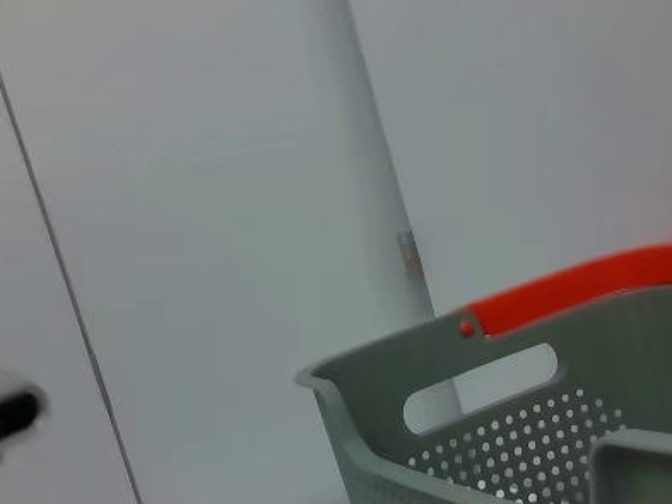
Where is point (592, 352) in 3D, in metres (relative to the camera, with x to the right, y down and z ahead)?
(0.161, 0.064, 0.653)

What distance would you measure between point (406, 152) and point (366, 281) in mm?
120

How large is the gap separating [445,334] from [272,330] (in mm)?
301

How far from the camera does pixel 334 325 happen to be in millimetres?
921

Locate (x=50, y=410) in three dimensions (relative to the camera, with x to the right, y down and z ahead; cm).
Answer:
(-23.0, 12.8, 82.6)

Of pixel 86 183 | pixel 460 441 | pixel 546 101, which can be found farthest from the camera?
pixel 86 183

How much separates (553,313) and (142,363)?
1.200ft

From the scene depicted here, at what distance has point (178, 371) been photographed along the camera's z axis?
0.868 metres

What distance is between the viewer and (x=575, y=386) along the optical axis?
652 mm

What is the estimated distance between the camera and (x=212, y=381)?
0.879 meters

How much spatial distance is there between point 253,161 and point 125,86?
0.406 feet

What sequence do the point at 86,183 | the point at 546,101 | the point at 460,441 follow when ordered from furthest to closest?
the point at 86,183
the point at 546,101
the point at 460,441

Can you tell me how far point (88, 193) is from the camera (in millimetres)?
841

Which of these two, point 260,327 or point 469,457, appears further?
point 260,327

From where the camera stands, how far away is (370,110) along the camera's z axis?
93.5 centimetres

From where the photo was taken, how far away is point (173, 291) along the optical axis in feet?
2.845

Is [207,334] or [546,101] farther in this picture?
[207,334]

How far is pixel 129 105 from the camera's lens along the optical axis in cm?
85.5

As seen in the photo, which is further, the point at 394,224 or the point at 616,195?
the point at 394,224

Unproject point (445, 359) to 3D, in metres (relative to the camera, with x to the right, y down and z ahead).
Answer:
(0.066, 0.065, 0.625)

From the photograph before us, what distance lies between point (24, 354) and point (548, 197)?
42.5 centimetres

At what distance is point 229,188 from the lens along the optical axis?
2.910 feet

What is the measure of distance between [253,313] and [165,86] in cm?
20.6
